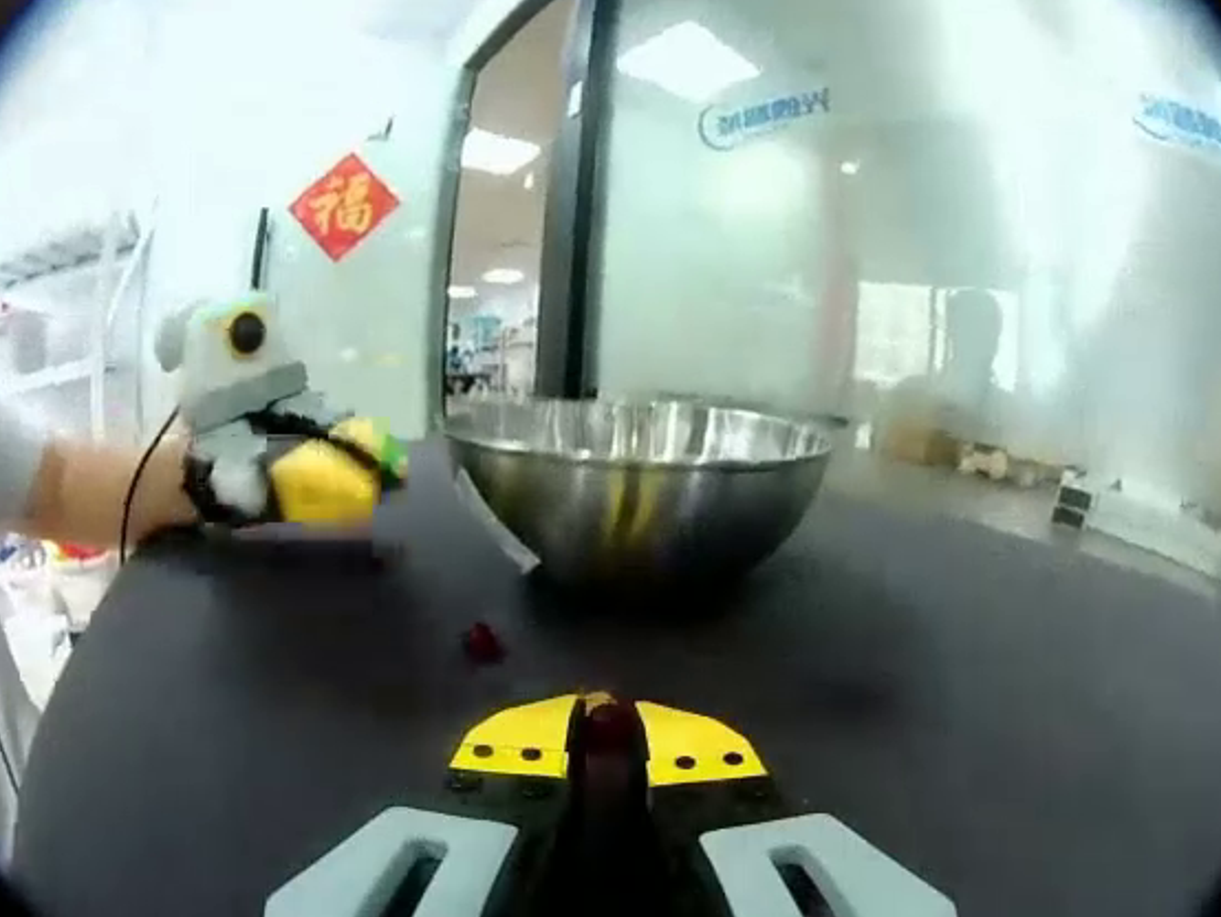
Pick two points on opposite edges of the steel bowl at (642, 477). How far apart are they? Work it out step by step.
True size ~ 14.3 cm
Edge pixels: (474, 491), (804, 509)
Size in pixels = sqrt((804 - 474)**2 + (509 - 491)**2) = 330 px
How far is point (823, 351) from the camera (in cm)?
54.3
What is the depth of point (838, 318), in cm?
51.5
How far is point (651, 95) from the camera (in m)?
0.661
